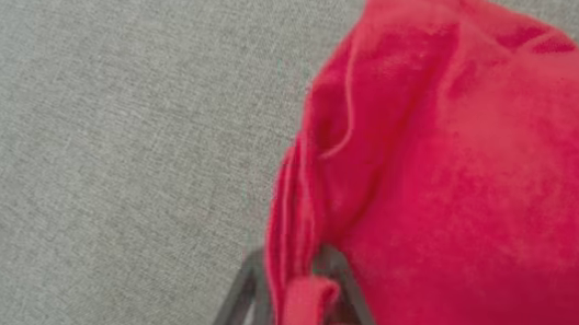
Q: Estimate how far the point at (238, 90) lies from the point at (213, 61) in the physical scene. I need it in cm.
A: 1.9cm.
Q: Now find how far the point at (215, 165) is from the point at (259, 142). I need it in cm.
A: 1.7cm.
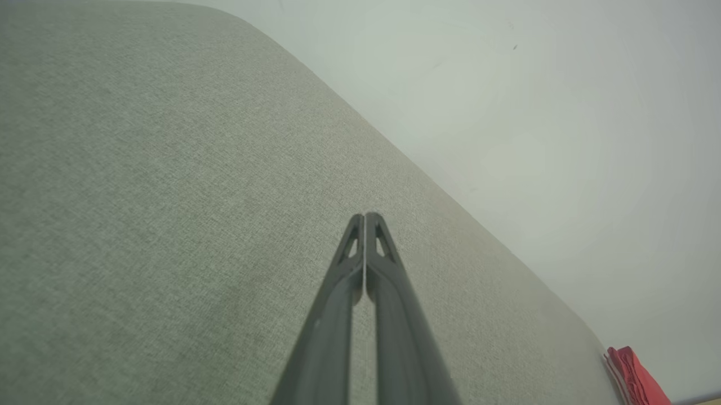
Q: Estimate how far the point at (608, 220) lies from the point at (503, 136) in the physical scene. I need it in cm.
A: 34.4cm.
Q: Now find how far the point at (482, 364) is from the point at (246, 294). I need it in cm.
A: 21.7cm.
